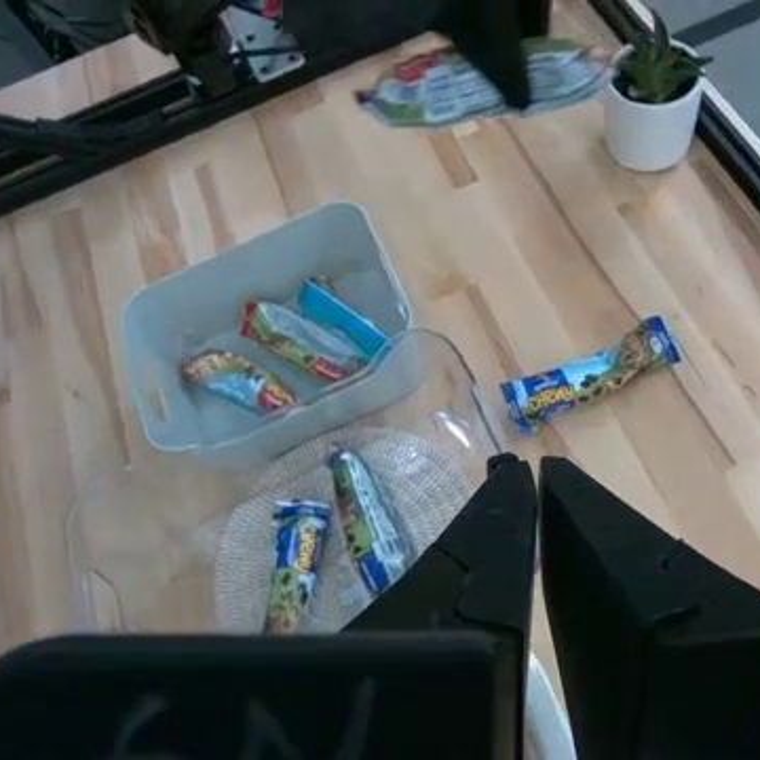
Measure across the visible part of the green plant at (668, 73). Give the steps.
Actual span: about 5.2 cm
Edges: (633, 49), (689, 87)
Span in the image = sqrt((689 - 633)^2 + (87 - 49)^2) = 68 px
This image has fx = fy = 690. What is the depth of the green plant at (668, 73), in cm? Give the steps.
Distance from the camera = focal length * actual span / span in the image = 690 * 5.2 / 68 = 52.8 cm
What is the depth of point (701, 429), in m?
0.482
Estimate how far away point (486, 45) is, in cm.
29.1
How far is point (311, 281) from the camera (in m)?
0.548
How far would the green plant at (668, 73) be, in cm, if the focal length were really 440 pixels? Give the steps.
Distance from the camera = focal length * actual span / span in the image = 440 * 5.2 / 68 = 33.6 cm
